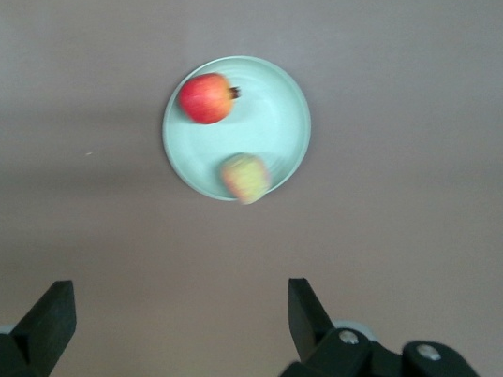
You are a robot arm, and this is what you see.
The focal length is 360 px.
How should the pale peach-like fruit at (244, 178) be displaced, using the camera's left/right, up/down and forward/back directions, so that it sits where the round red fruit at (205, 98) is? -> Left by 6 cm, up by 12 cm and back by 2 cm.
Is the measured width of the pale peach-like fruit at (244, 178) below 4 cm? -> No.
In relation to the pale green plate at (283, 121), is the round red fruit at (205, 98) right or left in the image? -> Left.
